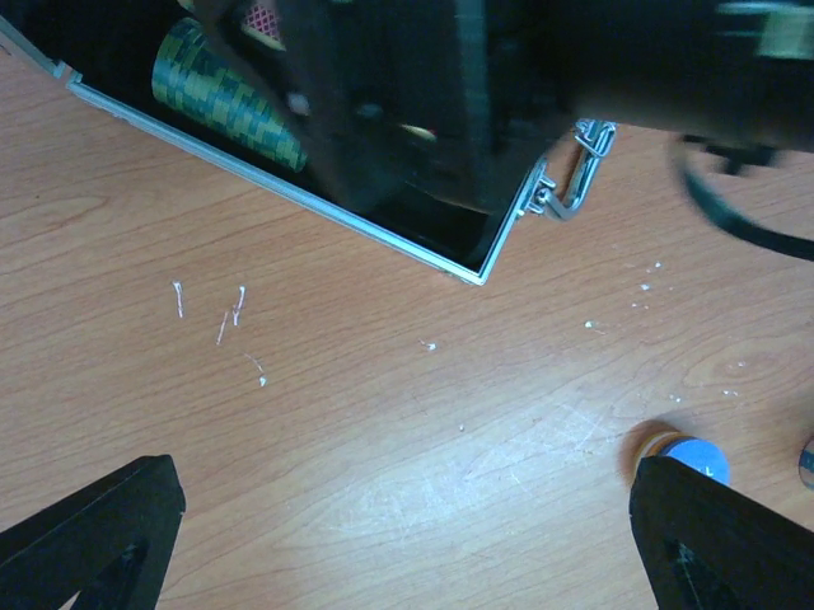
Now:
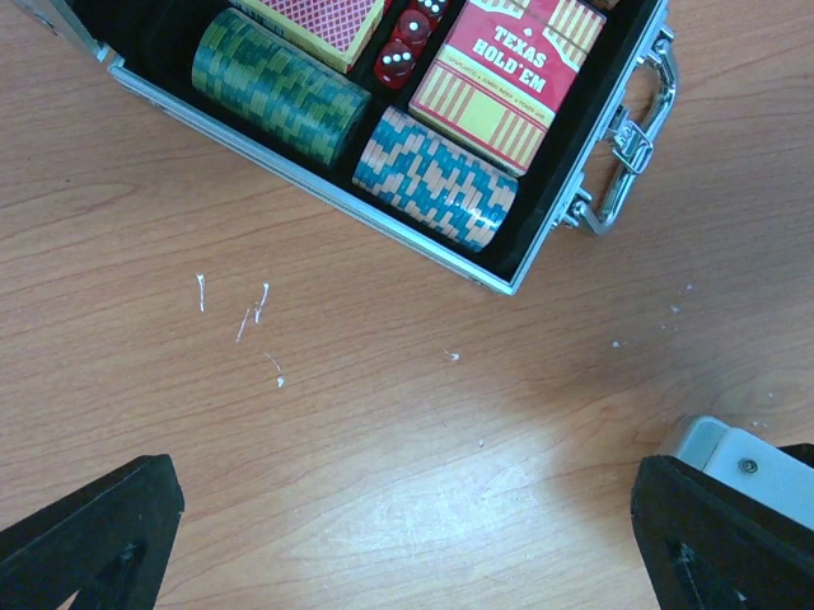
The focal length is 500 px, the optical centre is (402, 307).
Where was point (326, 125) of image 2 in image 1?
[288, 130]
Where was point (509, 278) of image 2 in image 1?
[477, 269]
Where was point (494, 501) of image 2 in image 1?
[477, 482]
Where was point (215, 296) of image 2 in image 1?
[193, 302]
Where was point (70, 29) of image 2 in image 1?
[22, 52]
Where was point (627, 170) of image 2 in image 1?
[591, 154]
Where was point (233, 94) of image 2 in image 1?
[195, 105]
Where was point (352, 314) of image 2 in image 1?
[329, 311]
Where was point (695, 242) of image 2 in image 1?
[661, 220]
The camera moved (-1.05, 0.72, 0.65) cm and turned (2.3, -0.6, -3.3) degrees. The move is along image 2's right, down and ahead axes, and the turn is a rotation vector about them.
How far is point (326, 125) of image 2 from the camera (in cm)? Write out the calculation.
Match in image 1: (288, 130)
Lens distortion: small
Corrected for the turn = (288, 130) rotated by (-2.3, 0.6, 3.3) degrees = (305, 147)
Disparity in y = 147 - 125 = 22 px
Pixels from centre = 147 - 307 = -160 px
Depth = (focal length * move down - pixels from centre * move ahead) / disparity = (500 * 0.72 - (-160) * 0.65) / 22 = (360 - (-104)) / 22 = 464 / 22 = 21.1 cm
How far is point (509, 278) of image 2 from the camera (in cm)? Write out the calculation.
Match in image 1: (477, 269)
Lens distortion: small
Corrected for the turn = (477, 269) rotated by (-2.3, 0.6, 3.3) degrees = (484, 294)
Disparity in x = 484 - 509 = -25 px
Pixels from centre = 484 - 402 = 82 px
Depth = (focal length * move right - pixels from centre * move ahead) / disparity = (500 * (-1.05) - 82 * 0.65) / (-25) = (-525 - 53.3) / (-25) = -578.3 / (-25) = 23.1 cm
